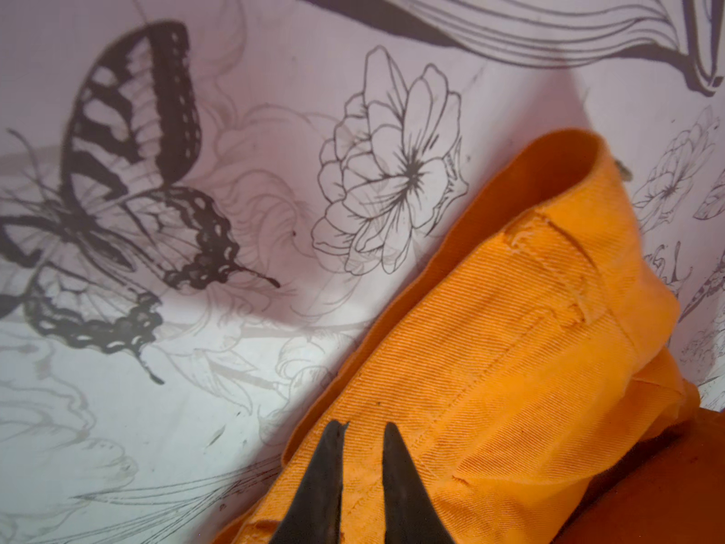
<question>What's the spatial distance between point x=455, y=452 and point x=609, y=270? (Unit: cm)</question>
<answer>9.6 centimeters.</answer>
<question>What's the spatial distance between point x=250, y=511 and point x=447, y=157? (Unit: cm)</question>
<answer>15.5 centimeters.</answer>
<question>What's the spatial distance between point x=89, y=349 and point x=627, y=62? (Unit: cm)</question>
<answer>20.3 centimeters.</answer>
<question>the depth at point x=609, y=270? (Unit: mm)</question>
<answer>116 millimeters.</answer>
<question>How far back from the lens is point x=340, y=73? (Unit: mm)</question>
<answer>79 millimeters.</answer>
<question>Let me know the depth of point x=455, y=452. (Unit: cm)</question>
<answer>13.8 centimeters.</answer>
